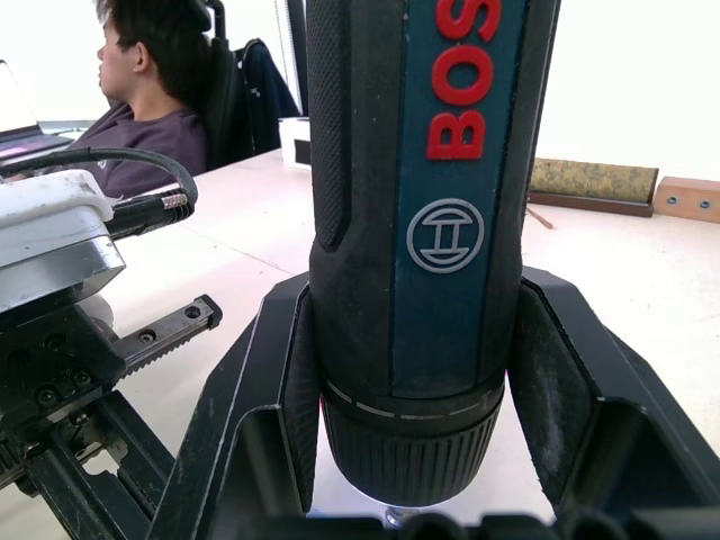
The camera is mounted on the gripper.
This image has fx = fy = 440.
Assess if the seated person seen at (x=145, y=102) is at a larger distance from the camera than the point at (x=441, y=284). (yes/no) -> Yes.
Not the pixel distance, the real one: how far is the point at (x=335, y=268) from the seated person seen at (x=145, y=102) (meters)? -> 1.006 meters.
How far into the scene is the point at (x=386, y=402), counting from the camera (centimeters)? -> 7.5 centimeters.
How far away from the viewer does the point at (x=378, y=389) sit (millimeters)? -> 75 millimeters.
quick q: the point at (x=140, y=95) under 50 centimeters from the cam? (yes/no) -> No.
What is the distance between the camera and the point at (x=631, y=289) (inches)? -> 14.2 inches.
